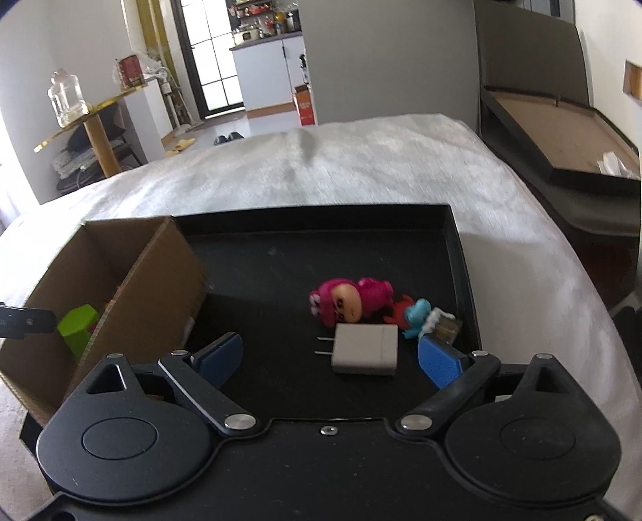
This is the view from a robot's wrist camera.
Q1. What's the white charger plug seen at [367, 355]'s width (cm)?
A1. 4

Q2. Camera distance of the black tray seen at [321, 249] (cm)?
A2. 30

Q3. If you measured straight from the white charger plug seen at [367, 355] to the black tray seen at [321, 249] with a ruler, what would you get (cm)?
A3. 14

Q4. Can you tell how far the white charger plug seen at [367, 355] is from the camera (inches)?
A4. 8

